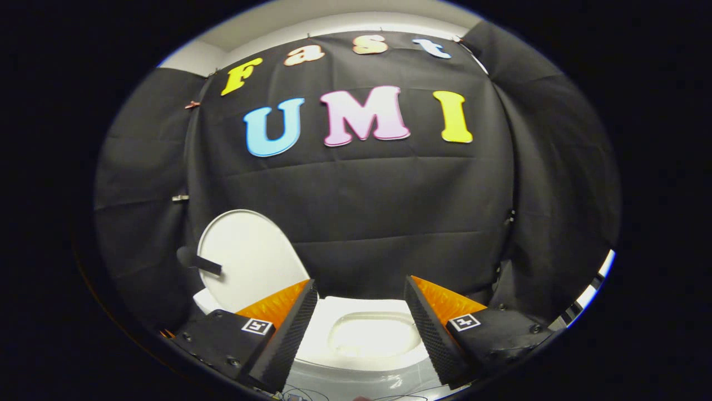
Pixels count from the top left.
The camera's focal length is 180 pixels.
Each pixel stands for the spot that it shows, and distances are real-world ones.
What's the as-the-crow-flies distance from pixel 263,201 to pixel 435,141? -> about 82.5 centimetres
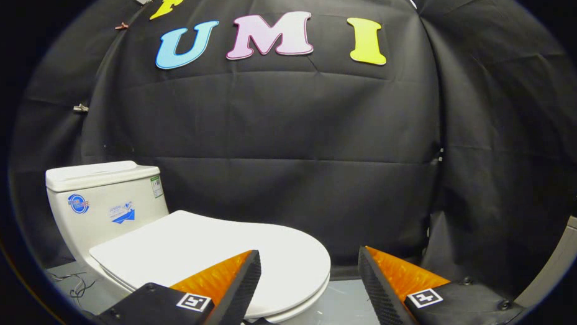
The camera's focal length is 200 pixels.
What's the as-the-crow-flies distance from pixel 364,316 to pixel 361,114? -> about 84.4 centimetres
